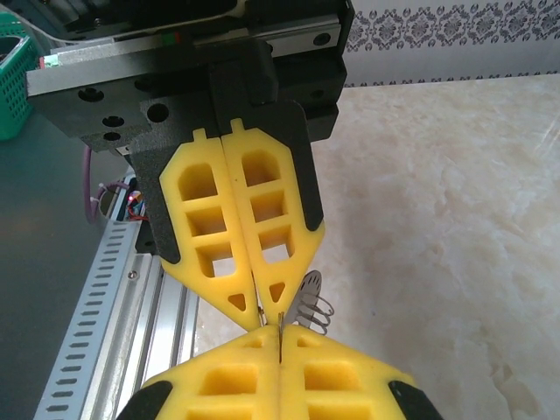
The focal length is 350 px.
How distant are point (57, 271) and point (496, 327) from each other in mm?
464

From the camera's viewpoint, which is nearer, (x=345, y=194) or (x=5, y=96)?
(x=345, y=194)

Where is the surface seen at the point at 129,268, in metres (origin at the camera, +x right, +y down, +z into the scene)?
(-0.169, 0.061, 0.386)

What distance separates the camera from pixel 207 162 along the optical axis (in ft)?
0.333

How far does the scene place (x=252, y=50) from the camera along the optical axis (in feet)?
0.341

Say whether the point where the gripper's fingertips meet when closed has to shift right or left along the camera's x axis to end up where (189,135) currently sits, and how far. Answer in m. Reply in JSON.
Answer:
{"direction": "left", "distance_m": 0.028}

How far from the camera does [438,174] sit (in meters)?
0.463

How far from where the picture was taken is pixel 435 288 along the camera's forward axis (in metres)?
0.352

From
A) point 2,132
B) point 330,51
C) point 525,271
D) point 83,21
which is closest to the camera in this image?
point 83,21

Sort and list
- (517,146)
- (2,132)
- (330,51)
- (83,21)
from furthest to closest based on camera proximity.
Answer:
(2,132)
(517,146)
(330,51)
(83,21)

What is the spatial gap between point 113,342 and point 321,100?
0.311 m

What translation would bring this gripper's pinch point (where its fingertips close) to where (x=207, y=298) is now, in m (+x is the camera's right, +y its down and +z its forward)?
(-0.023, -0.009, 0.012)

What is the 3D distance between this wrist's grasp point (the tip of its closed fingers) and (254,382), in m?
0.027

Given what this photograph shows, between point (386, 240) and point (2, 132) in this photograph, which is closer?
point (386, 240)

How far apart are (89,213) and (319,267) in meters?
0.266

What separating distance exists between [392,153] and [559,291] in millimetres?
256

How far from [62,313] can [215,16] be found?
359 mm

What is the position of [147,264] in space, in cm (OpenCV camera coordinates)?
(-15.0, 5.8, 38.8)

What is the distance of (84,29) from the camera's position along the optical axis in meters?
0.101

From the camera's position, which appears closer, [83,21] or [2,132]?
[83,21]

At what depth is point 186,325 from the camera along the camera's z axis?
1.111 ft

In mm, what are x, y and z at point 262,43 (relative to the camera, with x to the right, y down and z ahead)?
(-5, -53, 106)

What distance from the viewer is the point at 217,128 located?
10.3cm

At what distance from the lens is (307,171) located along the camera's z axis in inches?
4.18

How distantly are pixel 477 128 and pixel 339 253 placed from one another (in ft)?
1.079

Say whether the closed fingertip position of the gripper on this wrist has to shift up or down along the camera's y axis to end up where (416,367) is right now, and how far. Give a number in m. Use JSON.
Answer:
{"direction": "down", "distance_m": 0.101}

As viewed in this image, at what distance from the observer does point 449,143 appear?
0.507 meters
